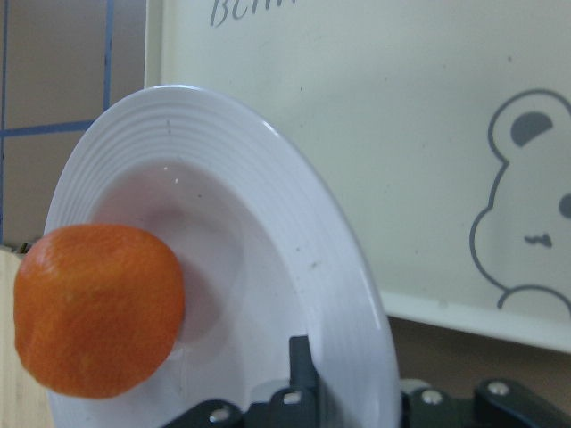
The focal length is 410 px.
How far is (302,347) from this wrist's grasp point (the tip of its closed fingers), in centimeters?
1.9

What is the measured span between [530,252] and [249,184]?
139 mm

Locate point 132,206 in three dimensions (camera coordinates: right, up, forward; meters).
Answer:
(-0.073, 0.004, 0.195)

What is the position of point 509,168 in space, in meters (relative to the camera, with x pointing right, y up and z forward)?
(0.105, 0.022, 0.195)

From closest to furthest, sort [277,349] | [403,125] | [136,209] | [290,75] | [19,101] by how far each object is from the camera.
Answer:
[277,349], [136,209], [403,125], [290,75], [19,101]

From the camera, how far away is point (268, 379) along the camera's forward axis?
7.14 inches

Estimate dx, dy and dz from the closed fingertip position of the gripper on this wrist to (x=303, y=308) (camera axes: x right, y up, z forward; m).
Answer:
(-0.007, 0.028, -0.030)

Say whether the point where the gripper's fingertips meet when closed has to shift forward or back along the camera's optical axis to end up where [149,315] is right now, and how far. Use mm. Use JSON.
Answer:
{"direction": "forward", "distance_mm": 21}

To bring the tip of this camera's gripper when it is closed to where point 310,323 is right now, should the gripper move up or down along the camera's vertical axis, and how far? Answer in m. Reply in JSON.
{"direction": "up", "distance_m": 0.024}

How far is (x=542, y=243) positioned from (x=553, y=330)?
3.9cm

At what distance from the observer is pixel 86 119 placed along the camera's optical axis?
417mm

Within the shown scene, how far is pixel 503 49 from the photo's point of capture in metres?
0.197

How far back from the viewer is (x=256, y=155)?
0.436 ft

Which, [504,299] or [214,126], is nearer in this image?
[214,126]

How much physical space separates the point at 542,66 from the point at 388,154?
0.081m

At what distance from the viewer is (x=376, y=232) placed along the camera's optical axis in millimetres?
234

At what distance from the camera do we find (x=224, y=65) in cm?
30.3

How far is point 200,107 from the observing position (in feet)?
0.475

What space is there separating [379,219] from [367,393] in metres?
0.132

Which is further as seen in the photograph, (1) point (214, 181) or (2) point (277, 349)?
(2) point (277, 349)

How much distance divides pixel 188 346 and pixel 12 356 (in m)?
0.424

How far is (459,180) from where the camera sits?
0.208 metres

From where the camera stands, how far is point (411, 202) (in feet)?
0.728

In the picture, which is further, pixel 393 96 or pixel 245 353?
pixel 393 96

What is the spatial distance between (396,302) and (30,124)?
1.562ft

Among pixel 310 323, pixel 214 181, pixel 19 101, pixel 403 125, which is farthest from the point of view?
pixel 19 101

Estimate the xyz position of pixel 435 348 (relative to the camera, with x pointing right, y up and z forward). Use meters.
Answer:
(0.078, -0.071, 0.218)
